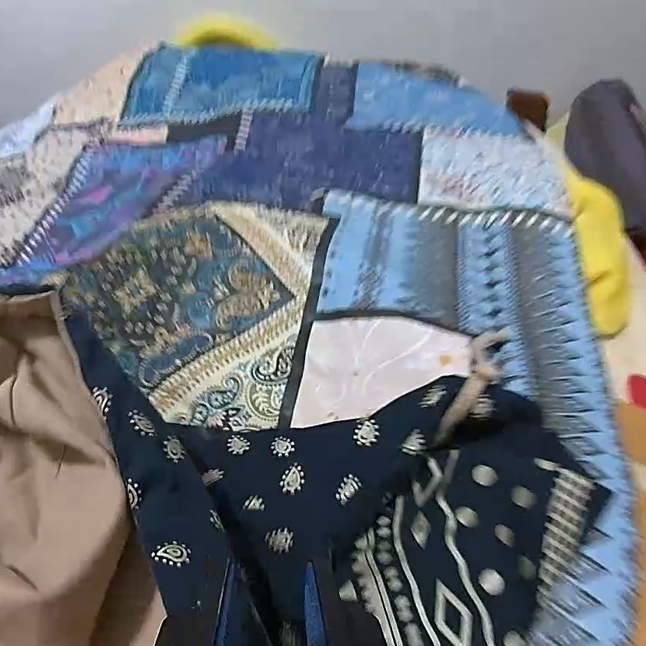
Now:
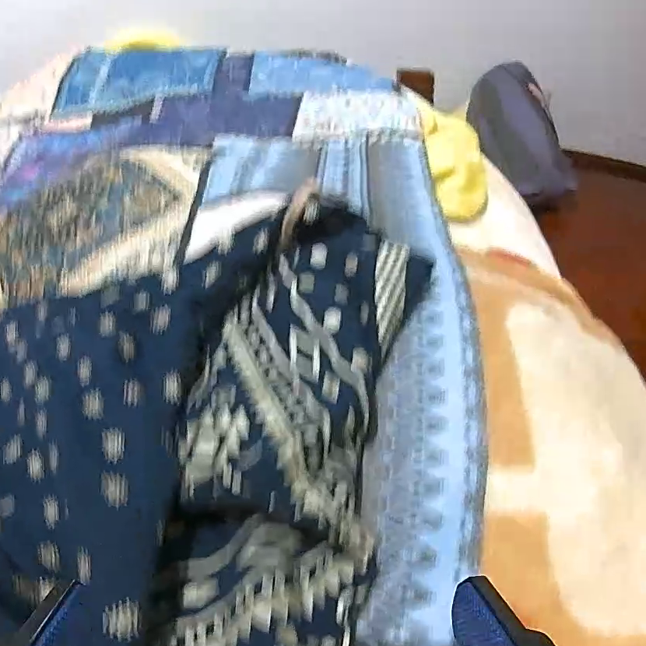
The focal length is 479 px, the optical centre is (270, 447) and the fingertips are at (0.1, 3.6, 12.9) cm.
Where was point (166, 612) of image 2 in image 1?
out of view
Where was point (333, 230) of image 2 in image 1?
[499, 423]
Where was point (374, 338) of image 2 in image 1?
[531, 600]
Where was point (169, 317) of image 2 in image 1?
[289, 547]
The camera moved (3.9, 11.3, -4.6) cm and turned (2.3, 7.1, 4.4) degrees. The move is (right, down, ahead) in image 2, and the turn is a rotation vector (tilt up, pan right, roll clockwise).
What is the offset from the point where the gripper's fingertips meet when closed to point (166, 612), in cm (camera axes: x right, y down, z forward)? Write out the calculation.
In image 1: out of view, so can't triangulate
Depth ≈ 16.8 cm
Right of the camera ≈ -3.9 cm
Down from the camera ≈ 6.2 cm
From the fingertips = (right, down, depth) - fingertips = (-3.9, 6.2, 16.8) - (0.1, 3.6, 12.9) = (-4.0, 2.6, 3.9) cm
Between the fingers? no
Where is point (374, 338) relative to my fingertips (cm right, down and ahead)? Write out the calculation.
In image 1: (531, 600)
Lens distortion: too large to triangulate
Depth ≈ 21.3 cm
Right of the camera ≈ 4.8 cm
Down from the camera ≈ -5.0 cm
From the fingertips = (right, down, depth) - fingertips = (4.8, -5.0, 21.3) - (0.1, 3.6, 12.9) = (4.7, -8.6, 8.4) cm
Between the fingers? no
